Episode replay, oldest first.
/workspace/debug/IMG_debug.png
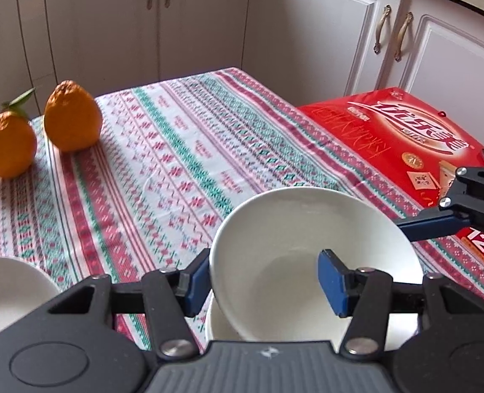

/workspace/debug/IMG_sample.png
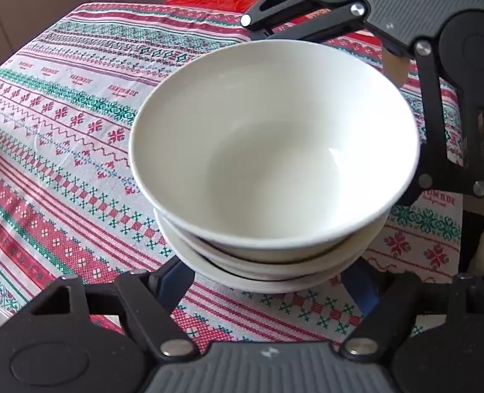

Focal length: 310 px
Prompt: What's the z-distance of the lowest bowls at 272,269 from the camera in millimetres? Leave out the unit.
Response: 107

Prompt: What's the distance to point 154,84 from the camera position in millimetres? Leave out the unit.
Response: 279

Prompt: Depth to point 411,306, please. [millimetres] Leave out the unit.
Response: 79

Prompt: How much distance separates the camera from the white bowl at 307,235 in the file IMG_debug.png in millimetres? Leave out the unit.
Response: 192

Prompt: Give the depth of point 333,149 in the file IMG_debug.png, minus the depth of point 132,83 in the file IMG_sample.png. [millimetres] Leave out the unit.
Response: 144

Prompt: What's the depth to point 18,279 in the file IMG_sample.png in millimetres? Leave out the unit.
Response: 178

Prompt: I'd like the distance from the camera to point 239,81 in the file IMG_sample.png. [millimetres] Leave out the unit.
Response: 150

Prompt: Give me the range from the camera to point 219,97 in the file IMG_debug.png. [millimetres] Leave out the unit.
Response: 507

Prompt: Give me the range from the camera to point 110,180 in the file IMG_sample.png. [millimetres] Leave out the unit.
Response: 221

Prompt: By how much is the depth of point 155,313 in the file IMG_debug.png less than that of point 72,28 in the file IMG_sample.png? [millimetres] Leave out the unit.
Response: 303

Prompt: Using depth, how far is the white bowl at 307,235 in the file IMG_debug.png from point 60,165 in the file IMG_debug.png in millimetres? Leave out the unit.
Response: 332

